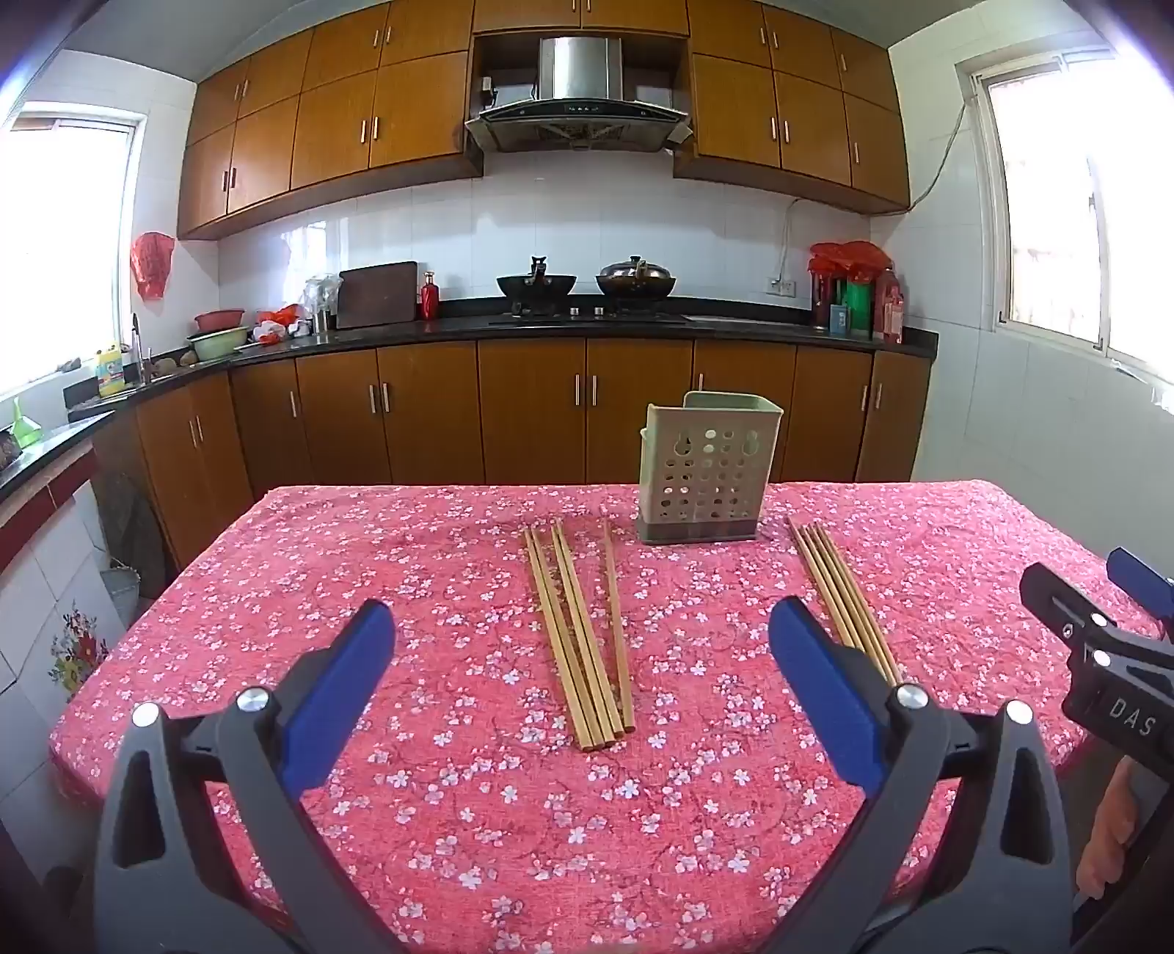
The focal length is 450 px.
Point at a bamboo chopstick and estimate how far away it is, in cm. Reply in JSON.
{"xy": [609, 555], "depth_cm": 43.3}
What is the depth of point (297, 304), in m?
1.892
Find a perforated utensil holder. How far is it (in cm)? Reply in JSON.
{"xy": [706, 455], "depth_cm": 42.4}
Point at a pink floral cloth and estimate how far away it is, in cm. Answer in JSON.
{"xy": [462, 806], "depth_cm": 19.3}
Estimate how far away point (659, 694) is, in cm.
27.7
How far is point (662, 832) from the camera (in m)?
0.182
